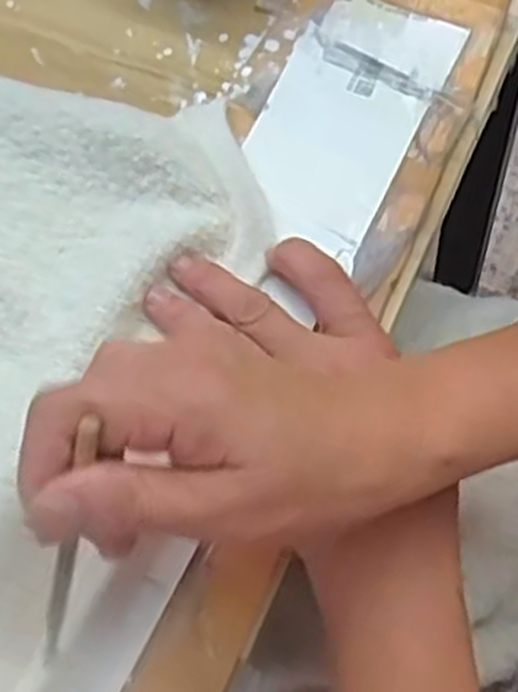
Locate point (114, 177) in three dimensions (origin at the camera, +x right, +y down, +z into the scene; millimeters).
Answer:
(-70, -82, 449)

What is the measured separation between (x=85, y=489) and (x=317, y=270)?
16.9 cm

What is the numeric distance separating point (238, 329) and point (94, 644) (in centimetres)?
13.7

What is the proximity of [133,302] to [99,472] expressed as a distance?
146mm

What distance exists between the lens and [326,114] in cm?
45.7

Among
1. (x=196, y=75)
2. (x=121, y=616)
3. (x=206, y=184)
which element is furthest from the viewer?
(x=196, y=75)

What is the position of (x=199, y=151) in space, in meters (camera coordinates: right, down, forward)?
(-0.029, -0.094, 0.443)

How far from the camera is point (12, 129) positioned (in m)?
0.47

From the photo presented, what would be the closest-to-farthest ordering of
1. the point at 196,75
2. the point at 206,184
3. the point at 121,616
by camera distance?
the point at 121,616 → the point at 206,184 → the point at 196,75

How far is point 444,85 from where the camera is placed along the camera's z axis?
46.0 cm

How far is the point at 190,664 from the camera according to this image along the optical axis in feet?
1.20

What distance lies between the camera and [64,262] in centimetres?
43.9

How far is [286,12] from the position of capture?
0.49 meters

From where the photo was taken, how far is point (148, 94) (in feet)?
1.58

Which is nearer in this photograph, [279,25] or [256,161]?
[256,161]

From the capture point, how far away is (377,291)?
42.2cm

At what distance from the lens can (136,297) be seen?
415 millimetres

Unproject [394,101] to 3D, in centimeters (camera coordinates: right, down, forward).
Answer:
(6.8, -12.4, 45.8)

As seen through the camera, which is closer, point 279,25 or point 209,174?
point 209,174

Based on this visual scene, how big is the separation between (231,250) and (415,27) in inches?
6.47

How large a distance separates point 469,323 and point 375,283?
0.14 metres

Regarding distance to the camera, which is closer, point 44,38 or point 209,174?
point 209,174

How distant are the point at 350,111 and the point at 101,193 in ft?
0.43
